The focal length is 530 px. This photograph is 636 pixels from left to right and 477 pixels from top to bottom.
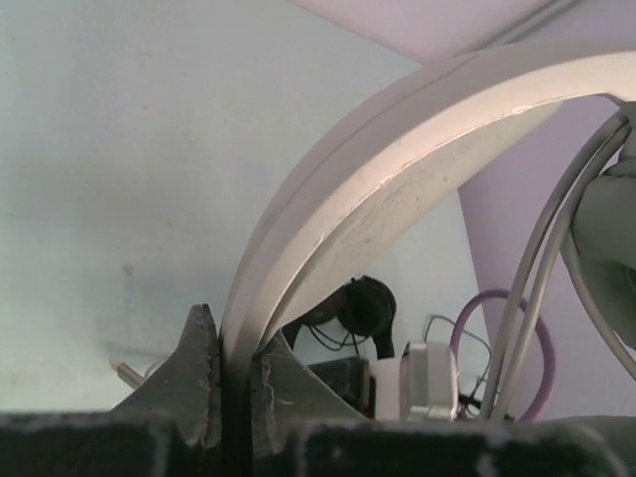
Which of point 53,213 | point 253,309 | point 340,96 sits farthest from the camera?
point 340,96

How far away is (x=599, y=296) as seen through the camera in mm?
165

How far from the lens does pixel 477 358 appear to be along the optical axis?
33.30 inches

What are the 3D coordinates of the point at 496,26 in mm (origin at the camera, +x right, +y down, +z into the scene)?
(295, -357, 948)

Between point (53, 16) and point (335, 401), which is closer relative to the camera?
point (335, 401)

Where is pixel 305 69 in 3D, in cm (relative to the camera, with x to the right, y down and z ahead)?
(-2.1, -24.2, 77.4)

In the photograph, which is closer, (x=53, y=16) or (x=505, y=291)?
(x=53, y=16)

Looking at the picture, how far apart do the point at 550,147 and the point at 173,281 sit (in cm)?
66.3

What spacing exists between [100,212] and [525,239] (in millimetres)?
681

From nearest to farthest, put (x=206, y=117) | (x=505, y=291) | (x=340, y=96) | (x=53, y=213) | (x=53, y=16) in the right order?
(x=53, y=213), (x=53, y=16), (x=206, y=117), (x=340, y=96), (x=505, y=291)

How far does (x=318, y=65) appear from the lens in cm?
79.8

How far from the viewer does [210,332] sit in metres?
0.118

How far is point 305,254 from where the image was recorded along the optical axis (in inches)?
4.04

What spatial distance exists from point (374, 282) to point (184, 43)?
37.0 cm

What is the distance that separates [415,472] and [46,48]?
0.586 meters

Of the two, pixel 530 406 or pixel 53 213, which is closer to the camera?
pixel 53 213

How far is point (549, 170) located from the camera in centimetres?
89.5

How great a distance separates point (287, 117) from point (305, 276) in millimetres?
632

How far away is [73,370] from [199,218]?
8.28 inches

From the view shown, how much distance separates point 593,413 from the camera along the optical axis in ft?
2.624

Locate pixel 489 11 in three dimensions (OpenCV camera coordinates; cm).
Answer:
(27.3, -36.6, 90.8)

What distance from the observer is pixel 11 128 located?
1.501 ft

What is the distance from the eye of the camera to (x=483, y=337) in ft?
2.873
